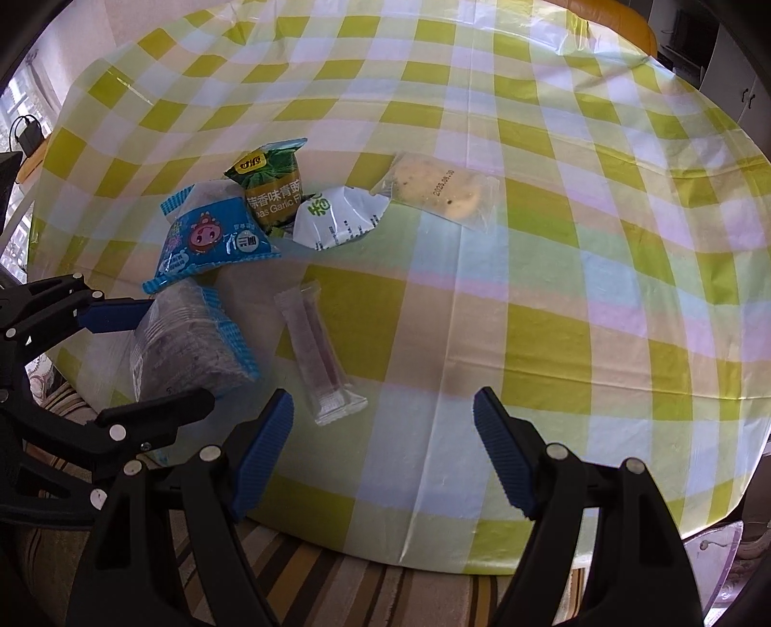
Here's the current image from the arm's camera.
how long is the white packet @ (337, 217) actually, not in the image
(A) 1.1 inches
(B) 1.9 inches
B
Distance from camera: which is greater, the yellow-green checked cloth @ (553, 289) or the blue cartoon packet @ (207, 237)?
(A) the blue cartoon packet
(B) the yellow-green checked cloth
B
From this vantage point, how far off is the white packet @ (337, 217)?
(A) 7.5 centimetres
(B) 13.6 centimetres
B
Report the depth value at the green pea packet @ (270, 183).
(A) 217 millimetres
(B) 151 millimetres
B
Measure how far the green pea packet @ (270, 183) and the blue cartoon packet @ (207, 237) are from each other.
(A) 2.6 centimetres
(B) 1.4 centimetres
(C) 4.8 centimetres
C
